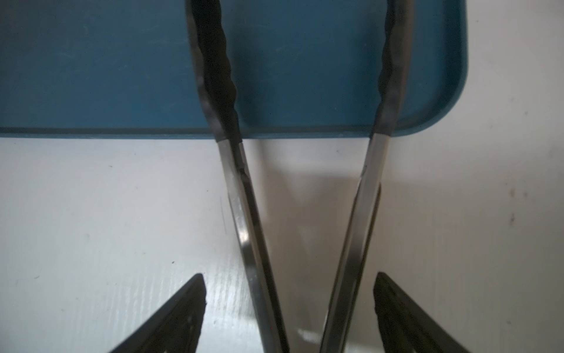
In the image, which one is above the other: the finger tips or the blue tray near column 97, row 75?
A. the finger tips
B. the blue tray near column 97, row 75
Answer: B. the blue tray near column 97, row 75
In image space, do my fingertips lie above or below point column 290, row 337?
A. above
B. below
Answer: A. above
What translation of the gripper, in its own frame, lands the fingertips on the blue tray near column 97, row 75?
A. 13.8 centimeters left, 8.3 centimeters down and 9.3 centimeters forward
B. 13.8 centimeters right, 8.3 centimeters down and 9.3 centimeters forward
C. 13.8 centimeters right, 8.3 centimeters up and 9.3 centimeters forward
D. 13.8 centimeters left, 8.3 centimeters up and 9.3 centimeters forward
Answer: D. 13.8 centimeters left, 8.3 centimeters up and 9.3 centimeters forward
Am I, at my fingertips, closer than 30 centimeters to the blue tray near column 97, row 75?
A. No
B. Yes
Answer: B. Yes
